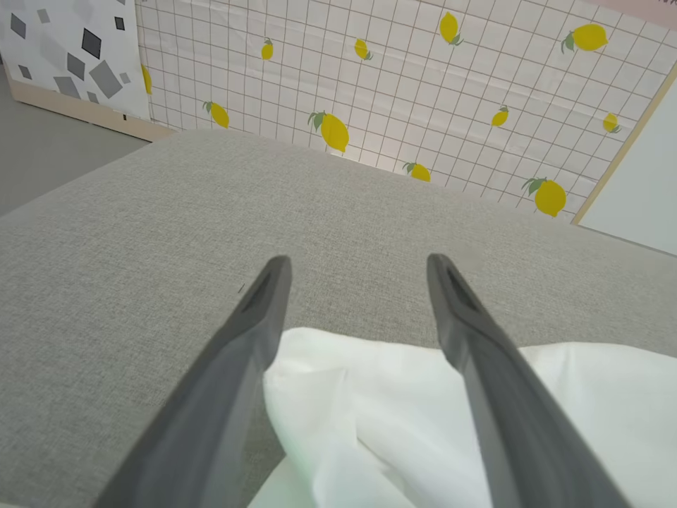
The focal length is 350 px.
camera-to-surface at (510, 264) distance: 28.7 cm
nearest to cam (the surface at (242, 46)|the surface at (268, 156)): The surface at (268, 156)
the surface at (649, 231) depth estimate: 99.2 cm
